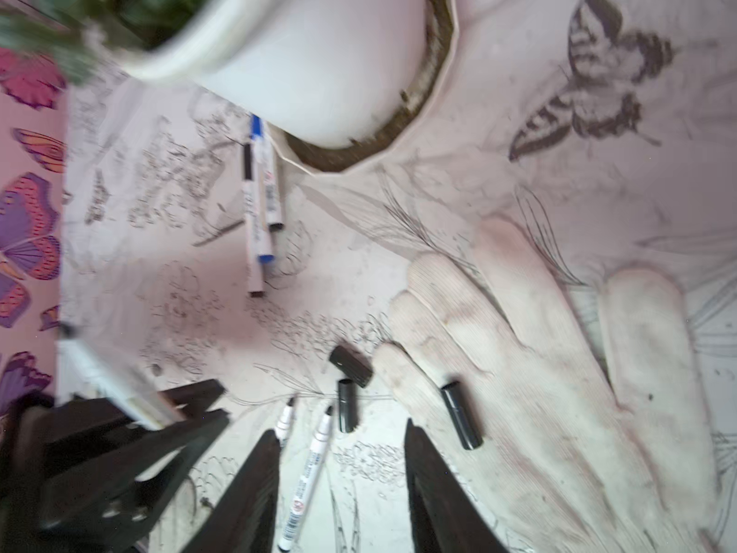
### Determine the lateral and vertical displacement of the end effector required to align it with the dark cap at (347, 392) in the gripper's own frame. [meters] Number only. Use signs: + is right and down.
(+0.007, +0.093)

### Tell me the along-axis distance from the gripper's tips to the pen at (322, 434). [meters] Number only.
0.100

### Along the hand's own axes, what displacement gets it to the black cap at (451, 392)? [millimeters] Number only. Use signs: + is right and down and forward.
(+69, +59, +73)

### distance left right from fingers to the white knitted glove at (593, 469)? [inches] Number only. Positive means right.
+5.2

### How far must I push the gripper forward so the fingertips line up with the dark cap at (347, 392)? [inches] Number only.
4.2

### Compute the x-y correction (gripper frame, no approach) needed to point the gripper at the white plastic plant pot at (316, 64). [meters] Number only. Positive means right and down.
(-0.010, -0.103)

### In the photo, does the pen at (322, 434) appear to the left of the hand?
Yep

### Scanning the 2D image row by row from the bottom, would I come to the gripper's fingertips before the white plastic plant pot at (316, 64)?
Yep

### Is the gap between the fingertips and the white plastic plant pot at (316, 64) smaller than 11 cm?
Nope

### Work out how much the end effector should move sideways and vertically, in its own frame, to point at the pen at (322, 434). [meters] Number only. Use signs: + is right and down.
(-0.012, +0.128)

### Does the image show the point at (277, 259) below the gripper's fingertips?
Nope

